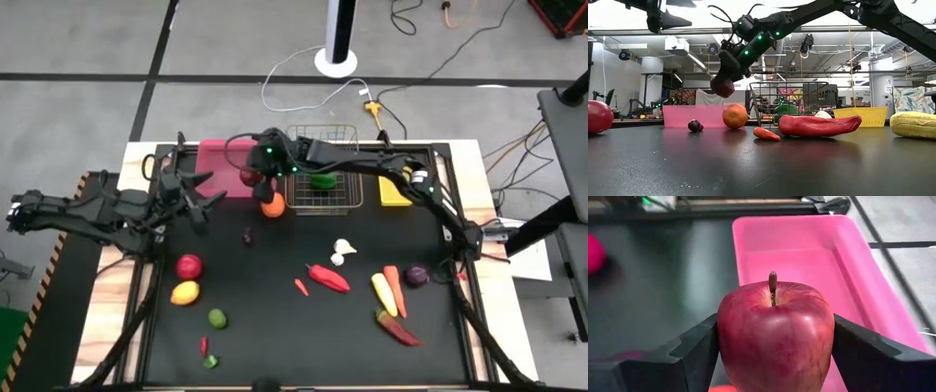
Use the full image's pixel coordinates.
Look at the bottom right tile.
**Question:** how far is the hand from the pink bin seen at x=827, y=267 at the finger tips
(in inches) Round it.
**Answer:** 9 inches

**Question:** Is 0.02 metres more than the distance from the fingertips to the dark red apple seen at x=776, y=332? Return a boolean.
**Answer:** False

